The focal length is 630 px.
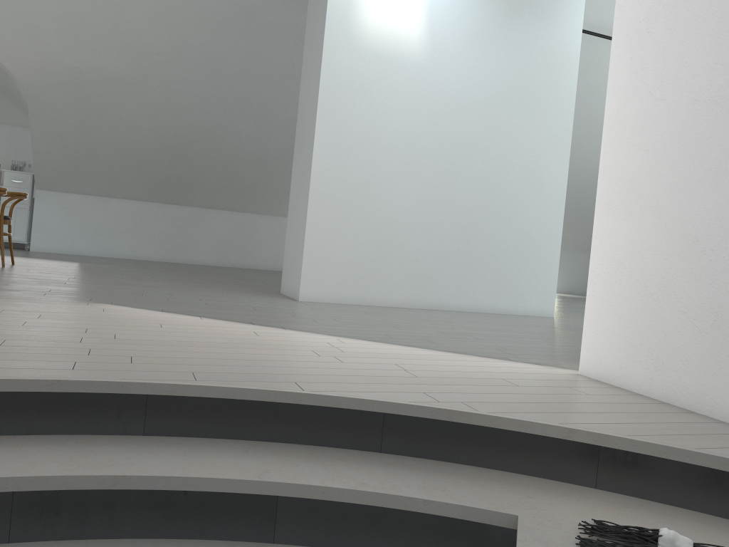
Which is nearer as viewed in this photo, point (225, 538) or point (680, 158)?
point (225, 538)

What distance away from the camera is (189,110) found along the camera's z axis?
837 centimetres

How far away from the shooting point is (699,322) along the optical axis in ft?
7.97

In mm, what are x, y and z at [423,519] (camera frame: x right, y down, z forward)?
(162, 731, 1742)

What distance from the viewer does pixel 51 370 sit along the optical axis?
2.09 m

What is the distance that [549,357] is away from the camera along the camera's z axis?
11.5ft

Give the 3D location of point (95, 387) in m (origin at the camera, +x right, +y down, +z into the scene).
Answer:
(-0.85, 0.42, 2.00)

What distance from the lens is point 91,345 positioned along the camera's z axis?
258cm

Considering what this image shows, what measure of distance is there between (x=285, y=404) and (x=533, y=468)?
83 cm

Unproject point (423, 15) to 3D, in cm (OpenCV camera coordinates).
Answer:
(53, -217, 573)

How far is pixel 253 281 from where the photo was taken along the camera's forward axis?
7.35 m

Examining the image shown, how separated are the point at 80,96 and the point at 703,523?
26.8 feet

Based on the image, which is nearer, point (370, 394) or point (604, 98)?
point (370, 394)

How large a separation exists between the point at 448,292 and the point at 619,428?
3905 mm

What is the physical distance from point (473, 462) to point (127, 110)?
7528 millimetres

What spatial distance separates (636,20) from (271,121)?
641 centimetres

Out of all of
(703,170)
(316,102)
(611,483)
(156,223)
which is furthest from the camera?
(156,223)

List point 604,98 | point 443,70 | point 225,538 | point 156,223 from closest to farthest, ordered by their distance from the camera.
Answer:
1. point 225,538
2. point 443,70
3. point 604,98
4. point 156,223

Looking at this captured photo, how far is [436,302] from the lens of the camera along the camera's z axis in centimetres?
590

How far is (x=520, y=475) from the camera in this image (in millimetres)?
2014

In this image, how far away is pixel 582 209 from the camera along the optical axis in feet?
37.8

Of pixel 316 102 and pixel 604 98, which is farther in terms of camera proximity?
pixel 604 98

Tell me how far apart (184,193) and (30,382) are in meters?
8.10
